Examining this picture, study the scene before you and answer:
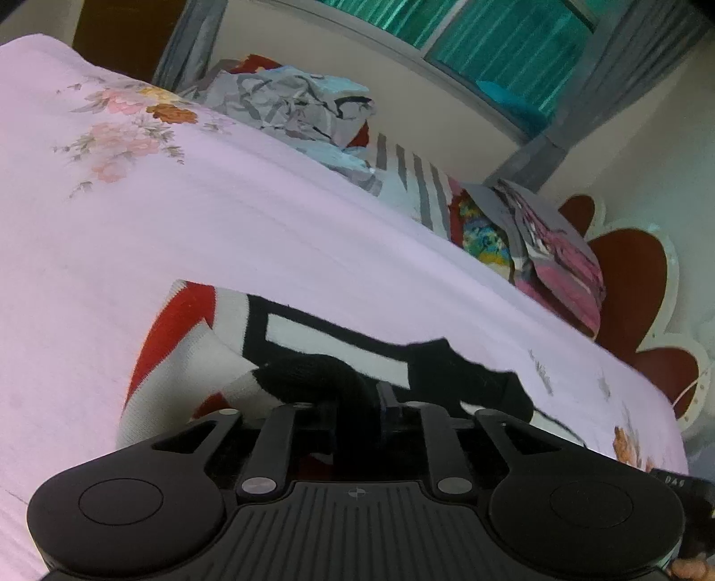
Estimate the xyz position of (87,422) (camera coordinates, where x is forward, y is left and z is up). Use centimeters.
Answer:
(11.4, 12.9, -5.3)

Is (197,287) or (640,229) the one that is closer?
(197,287)

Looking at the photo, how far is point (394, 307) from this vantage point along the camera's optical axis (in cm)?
27.4

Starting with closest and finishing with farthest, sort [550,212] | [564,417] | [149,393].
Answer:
[149,393] → [564,417] → [550,212]

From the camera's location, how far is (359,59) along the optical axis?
3.973 ft

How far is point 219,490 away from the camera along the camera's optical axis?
0.187 feet

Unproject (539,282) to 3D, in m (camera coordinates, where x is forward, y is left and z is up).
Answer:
(0.879, -0.534, 0.087)

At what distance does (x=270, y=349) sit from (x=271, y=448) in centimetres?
11.6

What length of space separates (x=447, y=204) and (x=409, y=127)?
48.4 centimetres

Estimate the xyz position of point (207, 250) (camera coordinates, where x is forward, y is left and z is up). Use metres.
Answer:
(0.211, 0.104, 0.042)

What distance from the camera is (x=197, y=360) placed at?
15.4 cm

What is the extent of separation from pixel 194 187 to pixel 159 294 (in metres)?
0.110

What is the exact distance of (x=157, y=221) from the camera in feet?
0.658

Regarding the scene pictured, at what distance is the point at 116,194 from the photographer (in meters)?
0.190

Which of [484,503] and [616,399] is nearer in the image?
[484,503]

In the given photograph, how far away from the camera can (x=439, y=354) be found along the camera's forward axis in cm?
26.3

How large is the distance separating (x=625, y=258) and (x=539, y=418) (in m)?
1.352

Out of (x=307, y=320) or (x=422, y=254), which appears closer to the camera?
(x=307, y=320)

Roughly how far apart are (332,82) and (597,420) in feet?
4.278

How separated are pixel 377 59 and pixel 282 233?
146.3cm

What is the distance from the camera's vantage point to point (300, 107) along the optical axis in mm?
932

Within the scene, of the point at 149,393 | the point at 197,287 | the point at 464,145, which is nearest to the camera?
the point at 149,393

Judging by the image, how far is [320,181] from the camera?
33.4 cm
